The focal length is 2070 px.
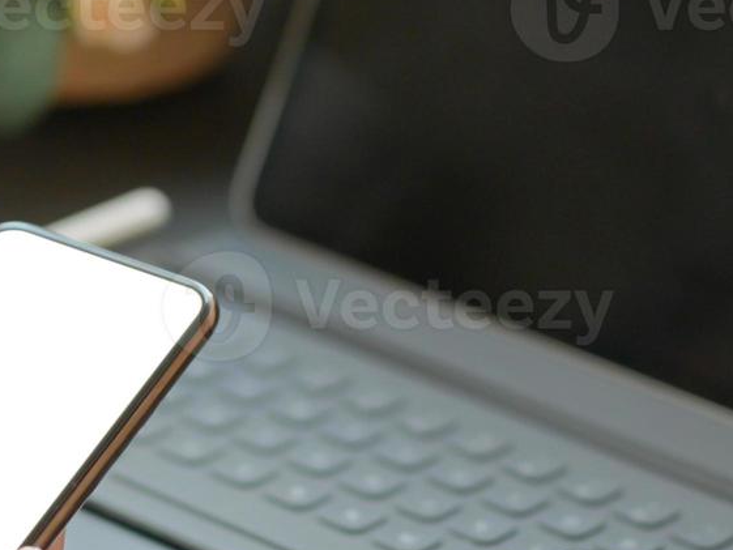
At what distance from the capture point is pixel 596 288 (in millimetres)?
830

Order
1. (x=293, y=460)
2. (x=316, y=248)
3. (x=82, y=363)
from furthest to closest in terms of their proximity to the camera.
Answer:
(x=316, y=248) > (x=293, y=460) > (x=82, y=363)

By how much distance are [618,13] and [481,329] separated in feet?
0.45

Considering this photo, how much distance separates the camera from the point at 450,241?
0.87 m

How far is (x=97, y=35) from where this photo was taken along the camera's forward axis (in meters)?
0.93

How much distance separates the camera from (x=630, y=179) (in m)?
0.82

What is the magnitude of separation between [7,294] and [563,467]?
0.22m

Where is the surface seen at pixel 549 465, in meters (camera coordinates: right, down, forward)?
(0.07, 0.07, 0.76)

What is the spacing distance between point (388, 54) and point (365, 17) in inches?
0.8

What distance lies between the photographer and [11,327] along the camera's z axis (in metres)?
0.65

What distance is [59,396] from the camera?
63 centimetres

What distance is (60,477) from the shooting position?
613 mm

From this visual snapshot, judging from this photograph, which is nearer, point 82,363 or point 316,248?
point 82,363

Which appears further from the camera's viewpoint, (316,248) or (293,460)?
(316,248)

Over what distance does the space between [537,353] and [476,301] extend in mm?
38

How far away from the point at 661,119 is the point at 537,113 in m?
0.05

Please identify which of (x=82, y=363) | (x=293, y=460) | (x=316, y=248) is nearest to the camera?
(x=82, y=363)

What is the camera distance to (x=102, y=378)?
634 millimetres

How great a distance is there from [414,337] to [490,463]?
0.31 ft

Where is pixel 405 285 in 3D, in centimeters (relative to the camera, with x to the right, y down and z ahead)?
(2, 0, 88)

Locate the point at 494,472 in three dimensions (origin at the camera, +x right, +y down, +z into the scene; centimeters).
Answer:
(5, 7, 76)

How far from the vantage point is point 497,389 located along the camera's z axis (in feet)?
2.65

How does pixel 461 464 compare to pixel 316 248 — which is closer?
pixel 461 464
